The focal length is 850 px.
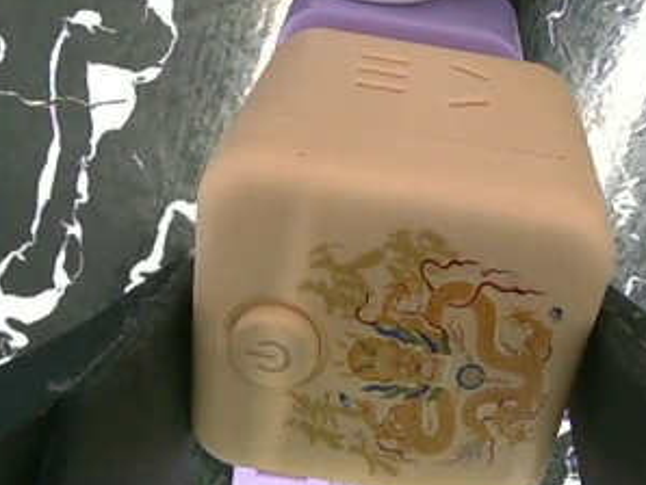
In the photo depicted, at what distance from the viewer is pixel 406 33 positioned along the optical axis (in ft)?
0.51

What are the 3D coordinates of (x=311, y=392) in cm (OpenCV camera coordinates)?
(-0.1, 2.1, 12.2)

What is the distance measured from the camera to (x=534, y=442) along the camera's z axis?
0.12 m

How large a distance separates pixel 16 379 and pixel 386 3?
4.00 inches

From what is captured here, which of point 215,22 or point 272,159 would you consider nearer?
point 272,159

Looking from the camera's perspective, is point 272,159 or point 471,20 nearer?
point 272,159

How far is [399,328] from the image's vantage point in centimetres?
11.5

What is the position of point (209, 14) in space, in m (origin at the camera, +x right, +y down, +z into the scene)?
(-0.027, -0.056, 0.205)

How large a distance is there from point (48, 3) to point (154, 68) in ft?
0.10

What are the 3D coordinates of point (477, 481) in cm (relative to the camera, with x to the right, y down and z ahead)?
(2.3, 3.5, 12.5)

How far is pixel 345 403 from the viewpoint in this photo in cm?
12.2

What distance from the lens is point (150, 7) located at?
0.21m

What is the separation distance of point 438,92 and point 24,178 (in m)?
0.14

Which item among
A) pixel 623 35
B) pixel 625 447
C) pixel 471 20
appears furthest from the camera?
pixel 623 35

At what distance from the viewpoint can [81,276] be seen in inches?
9.68

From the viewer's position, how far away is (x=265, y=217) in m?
0.11

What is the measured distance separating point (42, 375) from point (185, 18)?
0.433ft

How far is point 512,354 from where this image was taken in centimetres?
11.5

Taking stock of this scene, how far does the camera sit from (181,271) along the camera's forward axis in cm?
13.5

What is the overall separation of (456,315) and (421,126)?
0.03 metres

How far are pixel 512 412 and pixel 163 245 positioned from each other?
0.458 feet

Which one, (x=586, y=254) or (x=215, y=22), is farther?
(x=215, y=22)

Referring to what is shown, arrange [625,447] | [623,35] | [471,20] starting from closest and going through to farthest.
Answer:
[625,447] → [471,20] → [623,35]
